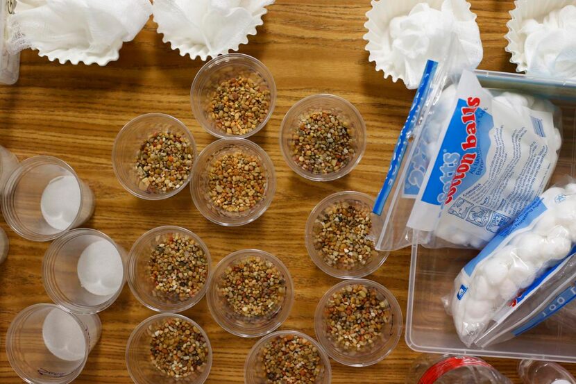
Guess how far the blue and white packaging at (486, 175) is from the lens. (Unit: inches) 24.8
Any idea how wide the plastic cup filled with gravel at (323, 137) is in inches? 3.1
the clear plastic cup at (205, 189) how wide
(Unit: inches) 3.1
